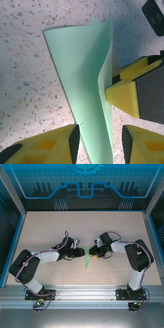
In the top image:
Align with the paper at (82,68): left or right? Looks like left.
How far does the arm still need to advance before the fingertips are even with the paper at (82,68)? Something like 7.3 centimeters.
